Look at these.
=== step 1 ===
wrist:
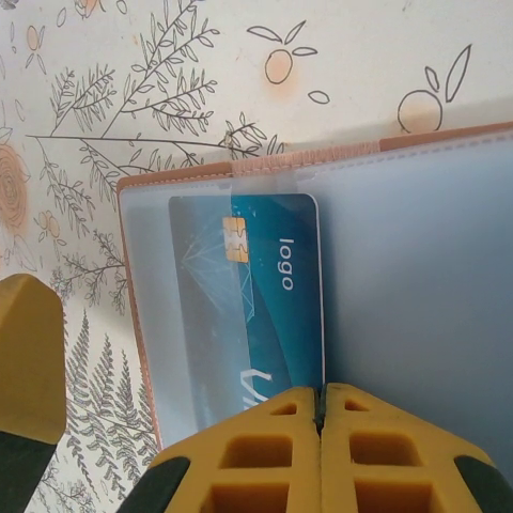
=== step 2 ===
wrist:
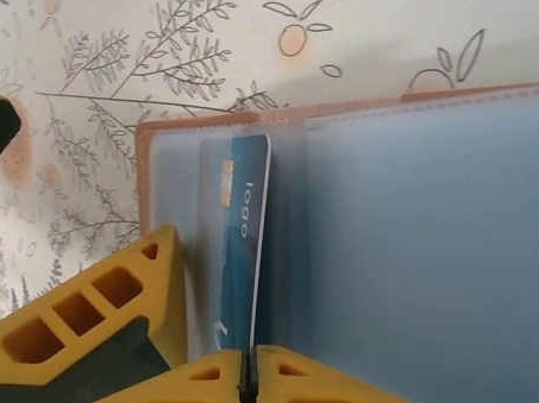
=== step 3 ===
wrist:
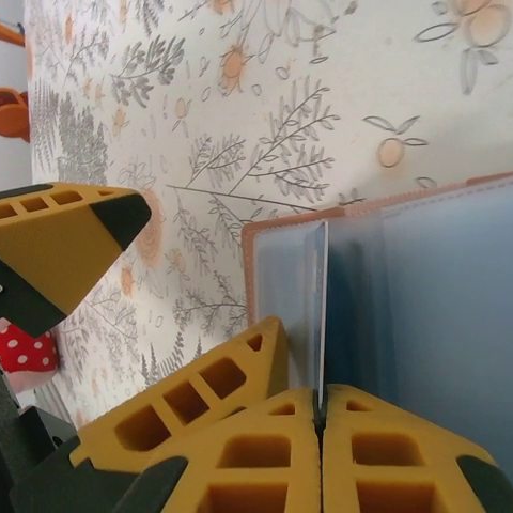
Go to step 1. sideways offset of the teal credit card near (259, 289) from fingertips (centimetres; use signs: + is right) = -1.4
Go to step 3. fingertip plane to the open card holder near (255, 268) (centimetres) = 8.0
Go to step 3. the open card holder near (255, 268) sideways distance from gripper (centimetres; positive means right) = -2.6
